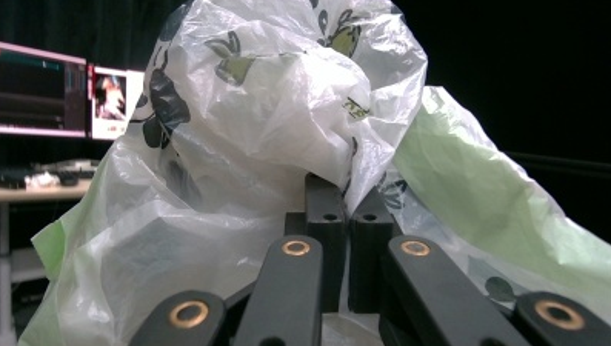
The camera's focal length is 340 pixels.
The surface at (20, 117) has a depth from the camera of 1.353 metres.
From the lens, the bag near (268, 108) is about 0.103 metres away.
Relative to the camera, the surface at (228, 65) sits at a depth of 0.115 metres.
